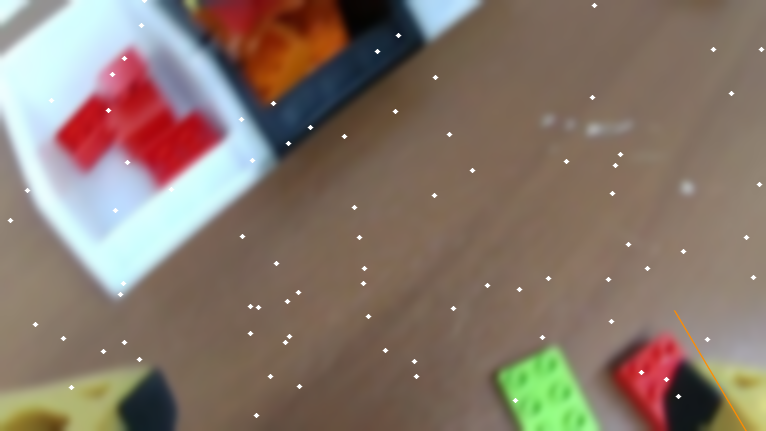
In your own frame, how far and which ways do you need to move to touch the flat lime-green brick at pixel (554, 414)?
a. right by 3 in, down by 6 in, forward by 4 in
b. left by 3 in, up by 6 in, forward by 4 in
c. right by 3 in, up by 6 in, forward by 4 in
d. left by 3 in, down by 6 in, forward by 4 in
a. right by 3 in, down by 6 in, forward by 4 in
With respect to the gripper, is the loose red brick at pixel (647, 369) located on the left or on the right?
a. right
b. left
a. right
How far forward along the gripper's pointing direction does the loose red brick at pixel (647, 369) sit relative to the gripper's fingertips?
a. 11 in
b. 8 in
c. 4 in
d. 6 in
c. 4 in
